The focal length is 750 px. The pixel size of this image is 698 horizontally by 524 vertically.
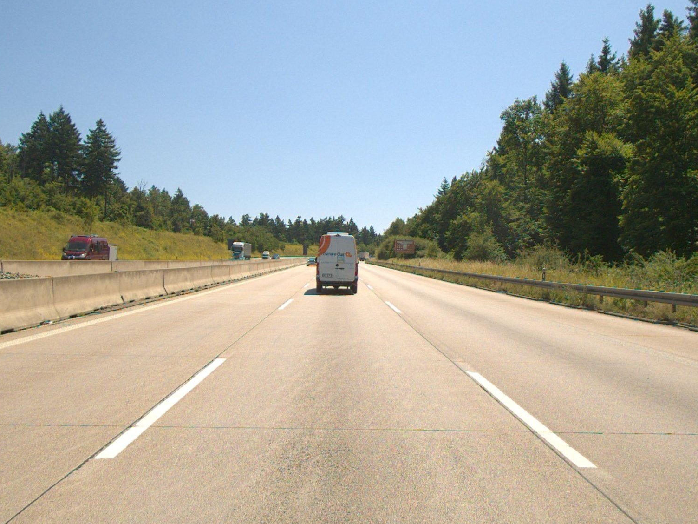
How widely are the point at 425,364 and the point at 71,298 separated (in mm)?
11383

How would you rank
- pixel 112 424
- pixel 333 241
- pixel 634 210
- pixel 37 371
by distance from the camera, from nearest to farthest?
pixel 112 424, pixel 37 371, pixel 333 241, pixel 634 210

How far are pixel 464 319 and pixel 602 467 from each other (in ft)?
50.7

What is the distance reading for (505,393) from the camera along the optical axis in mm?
8984

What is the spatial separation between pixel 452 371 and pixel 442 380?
896mm

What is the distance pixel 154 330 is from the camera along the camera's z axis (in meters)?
16.0

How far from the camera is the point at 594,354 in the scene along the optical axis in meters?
13.1

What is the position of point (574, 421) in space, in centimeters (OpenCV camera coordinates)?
(223, 150, 744)

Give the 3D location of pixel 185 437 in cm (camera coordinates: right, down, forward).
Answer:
(-141, 144, 648)

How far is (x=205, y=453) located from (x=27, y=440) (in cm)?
154

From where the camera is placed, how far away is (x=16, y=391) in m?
8.48

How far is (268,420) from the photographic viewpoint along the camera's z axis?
285 inches

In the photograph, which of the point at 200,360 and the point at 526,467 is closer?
the point at 526,467

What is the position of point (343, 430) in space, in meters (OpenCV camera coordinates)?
(-0.05, 1.45, 6.83)

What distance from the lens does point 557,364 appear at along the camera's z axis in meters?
11.6

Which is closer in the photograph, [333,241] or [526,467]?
[526,467]

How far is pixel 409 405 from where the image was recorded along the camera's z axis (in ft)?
26.3

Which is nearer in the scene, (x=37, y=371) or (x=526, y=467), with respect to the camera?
(x=526, y=467)

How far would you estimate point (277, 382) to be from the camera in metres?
9.41

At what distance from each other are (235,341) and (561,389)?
6866 mm

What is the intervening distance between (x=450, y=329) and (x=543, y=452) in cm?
1149

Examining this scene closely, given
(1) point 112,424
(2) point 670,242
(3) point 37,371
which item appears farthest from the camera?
(2) point 670,242

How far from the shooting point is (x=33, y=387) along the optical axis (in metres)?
8.80
